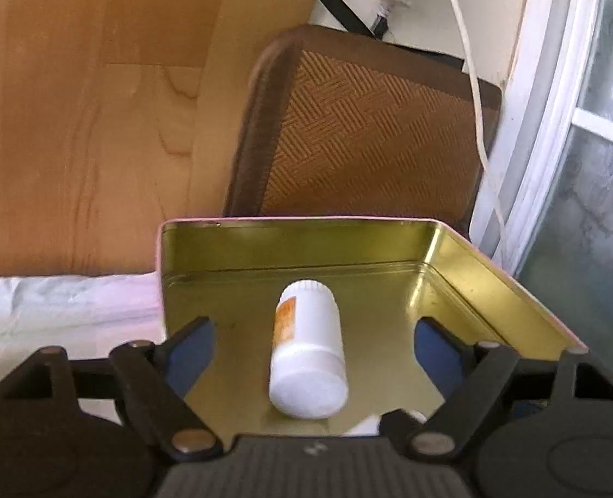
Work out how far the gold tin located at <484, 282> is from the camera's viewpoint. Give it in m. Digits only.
0.391
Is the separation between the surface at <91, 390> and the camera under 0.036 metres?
no
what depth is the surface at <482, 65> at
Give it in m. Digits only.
0.473
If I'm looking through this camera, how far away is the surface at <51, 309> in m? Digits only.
0.299
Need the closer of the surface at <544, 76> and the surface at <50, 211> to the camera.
surface at <50, 211>
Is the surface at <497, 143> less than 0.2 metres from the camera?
no
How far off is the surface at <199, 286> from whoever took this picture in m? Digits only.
0.368
